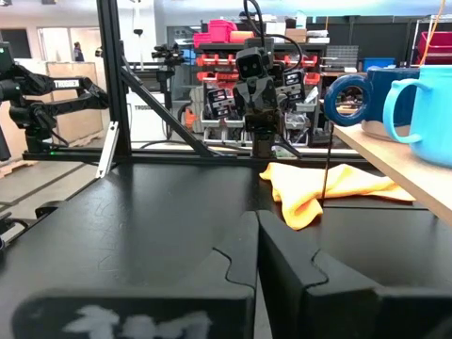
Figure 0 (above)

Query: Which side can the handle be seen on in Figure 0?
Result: right
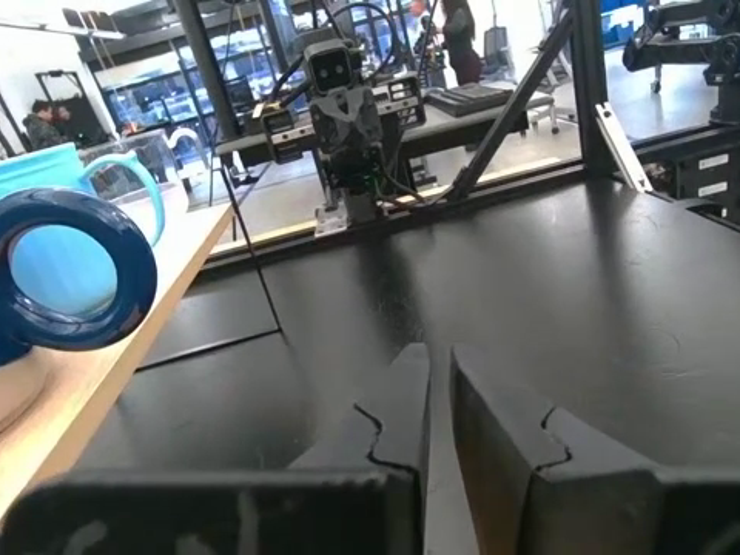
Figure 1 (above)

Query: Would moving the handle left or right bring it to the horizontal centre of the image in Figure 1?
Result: right
